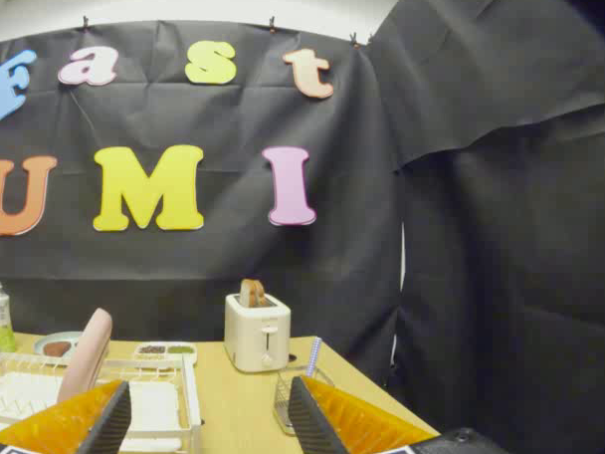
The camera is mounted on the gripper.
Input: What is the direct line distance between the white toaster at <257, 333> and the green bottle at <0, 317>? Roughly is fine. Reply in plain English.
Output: The actual distance between the white toaster at <257, 333> and the green bottle at <0, 317> is close to 0.65 meters.
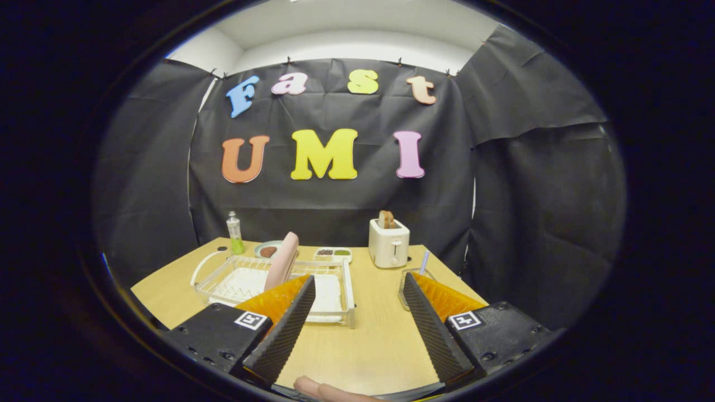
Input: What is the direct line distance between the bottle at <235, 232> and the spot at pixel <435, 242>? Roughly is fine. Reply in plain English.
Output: The actual distance between the bottle at <235, 232> and the spot at pixel <435, 242> is close to 1.04 meters.
